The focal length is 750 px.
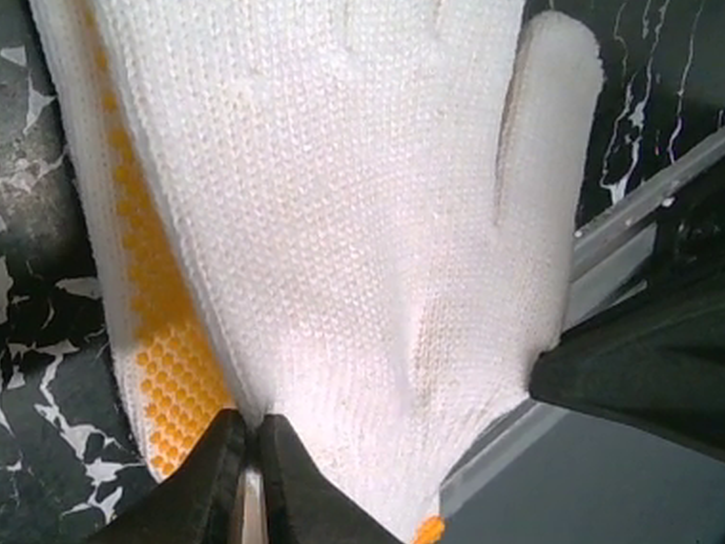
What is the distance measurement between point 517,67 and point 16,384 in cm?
14.8

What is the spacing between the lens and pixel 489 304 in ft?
0.641

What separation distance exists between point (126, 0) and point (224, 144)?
2.8 cm

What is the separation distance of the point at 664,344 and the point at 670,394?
15 mm

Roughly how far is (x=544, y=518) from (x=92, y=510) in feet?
0.888

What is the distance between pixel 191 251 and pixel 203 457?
1.41 inches

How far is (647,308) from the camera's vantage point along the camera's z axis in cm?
20.9

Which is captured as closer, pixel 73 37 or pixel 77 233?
pixel 73 37

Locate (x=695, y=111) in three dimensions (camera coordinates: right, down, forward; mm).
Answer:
(130, -62, 321)

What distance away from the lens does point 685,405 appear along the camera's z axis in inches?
8.28

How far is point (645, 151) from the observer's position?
11.97 inches

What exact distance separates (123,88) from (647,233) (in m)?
0.273

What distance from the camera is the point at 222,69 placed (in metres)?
0.127

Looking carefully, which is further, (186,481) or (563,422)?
(563,422)

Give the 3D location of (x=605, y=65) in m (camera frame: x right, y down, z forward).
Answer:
(0.077, -0.066, 0.259)

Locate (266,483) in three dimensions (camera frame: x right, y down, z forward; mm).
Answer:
(-14, 30, 105)

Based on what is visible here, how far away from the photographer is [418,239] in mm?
181

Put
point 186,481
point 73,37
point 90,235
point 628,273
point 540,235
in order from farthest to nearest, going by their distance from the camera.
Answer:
1. point 628,273
2. point 540,235
3. point 90,235
4. point 73,37
5. point 186,481

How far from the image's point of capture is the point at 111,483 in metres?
0.173

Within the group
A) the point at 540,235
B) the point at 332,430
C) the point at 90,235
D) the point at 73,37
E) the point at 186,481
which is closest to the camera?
the point at 186,481

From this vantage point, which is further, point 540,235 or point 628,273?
point 628,273

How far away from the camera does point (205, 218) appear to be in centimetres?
12.7

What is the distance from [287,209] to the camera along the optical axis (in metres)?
0.140
